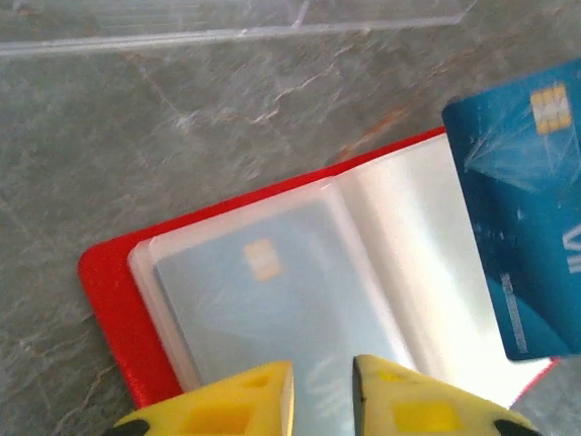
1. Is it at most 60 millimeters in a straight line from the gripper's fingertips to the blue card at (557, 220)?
no
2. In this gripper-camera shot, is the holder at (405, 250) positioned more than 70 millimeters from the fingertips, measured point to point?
no
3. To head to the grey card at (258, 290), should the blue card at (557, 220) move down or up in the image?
down
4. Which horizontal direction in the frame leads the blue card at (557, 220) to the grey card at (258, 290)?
left
